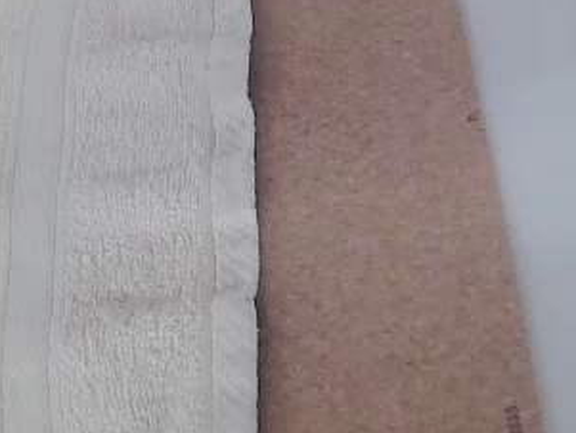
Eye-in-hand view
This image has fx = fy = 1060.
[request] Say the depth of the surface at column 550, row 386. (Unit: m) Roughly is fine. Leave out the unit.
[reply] 0.28
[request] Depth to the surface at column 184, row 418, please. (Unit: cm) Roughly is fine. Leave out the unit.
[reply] 29
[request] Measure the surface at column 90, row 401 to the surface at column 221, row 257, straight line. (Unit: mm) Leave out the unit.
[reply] 59
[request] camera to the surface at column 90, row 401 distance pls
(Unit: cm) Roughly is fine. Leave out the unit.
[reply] 30
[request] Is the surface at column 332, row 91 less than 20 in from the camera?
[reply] yes
